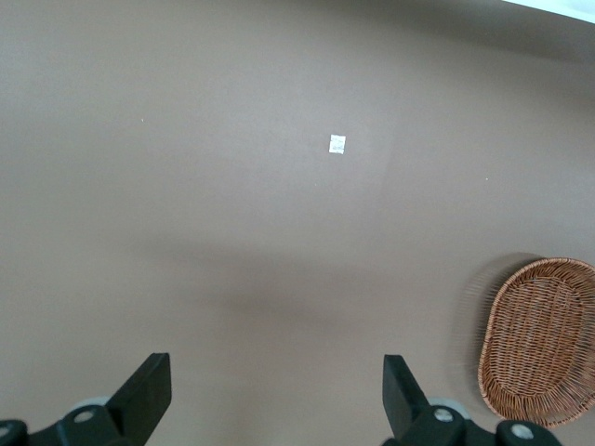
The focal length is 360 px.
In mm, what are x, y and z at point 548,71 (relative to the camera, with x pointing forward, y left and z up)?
(579, -401, 254)

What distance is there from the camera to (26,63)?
551mm

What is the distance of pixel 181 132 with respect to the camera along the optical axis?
1.877 feet

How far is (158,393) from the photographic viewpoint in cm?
12.5

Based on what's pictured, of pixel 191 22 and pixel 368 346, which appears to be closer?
pixel 191 22

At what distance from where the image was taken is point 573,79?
1.914 ft

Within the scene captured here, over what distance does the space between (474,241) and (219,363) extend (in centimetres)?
48.6

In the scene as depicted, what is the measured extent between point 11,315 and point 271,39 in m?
0.624

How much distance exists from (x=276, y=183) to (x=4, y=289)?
1.464ft

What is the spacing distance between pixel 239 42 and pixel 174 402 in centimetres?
63.0

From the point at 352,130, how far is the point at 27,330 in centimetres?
63.9

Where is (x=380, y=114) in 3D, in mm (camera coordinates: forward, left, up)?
(578, -129, 182)

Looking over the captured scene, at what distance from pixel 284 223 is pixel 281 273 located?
0.085 m

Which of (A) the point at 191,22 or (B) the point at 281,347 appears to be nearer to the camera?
(A) the point at 191,22

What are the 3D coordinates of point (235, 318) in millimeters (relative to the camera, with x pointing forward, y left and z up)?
(615, 110, -154)

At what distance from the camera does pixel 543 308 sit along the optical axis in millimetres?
628

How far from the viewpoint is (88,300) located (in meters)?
0.603

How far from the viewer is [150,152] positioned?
575 mm

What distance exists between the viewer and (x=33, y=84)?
0.556 metres

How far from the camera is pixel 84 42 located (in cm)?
54.9

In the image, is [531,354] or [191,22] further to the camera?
[531,354]
